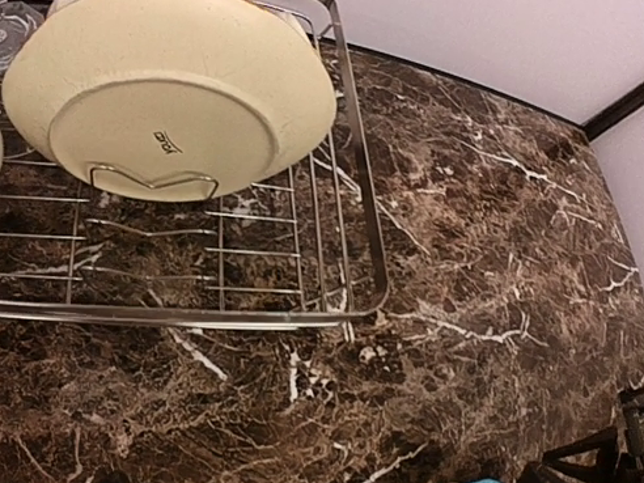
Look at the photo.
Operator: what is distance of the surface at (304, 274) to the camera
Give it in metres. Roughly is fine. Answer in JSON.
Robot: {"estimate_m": 0.38}
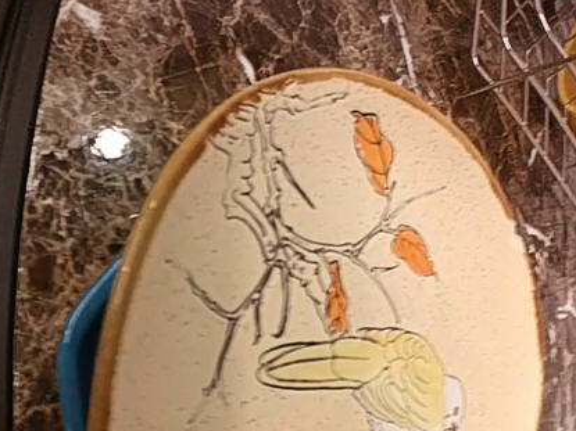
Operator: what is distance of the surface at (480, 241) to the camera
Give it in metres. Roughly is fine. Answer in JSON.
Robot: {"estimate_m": 0.17}
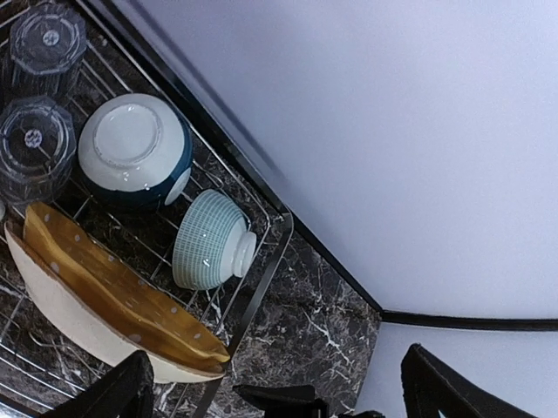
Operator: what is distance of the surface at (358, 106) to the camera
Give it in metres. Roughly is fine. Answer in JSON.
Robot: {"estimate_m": 0.31}
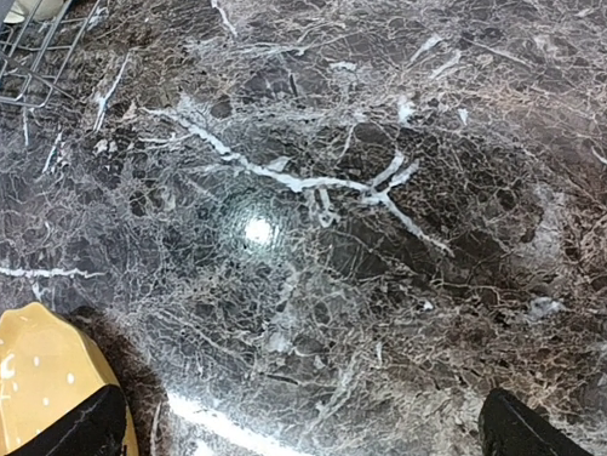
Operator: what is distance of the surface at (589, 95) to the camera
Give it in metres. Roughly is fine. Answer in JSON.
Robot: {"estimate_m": 0.17}
